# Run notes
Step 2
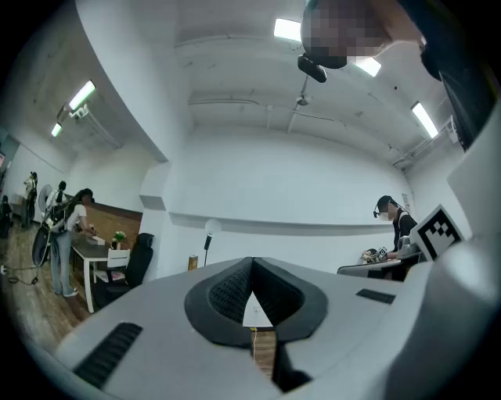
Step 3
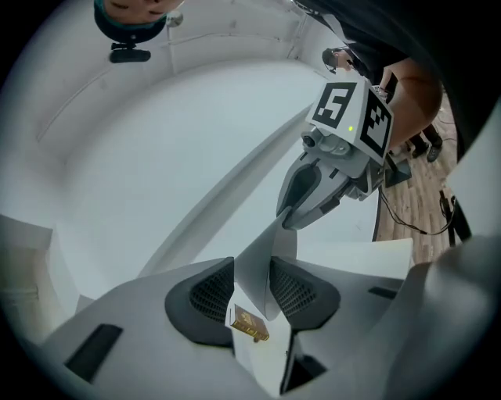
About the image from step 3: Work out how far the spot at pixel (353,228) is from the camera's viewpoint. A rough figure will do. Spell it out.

Eighty-four centimetres

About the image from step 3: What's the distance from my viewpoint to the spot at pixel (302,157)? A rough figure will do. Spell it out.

Seventeen centimetres

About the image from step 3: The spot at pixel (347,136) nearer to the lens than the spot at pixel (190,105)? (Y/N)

Y

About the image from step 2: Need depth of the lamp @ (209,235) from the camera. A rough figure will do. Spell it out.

Ninety-seven centimetres

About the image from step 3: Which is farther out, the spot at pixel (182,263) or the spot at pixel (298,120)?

The spot at pixel (298,120)

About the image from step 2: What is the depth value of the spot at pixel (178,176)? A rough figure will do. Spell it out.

One hundred forty-nine centimetres

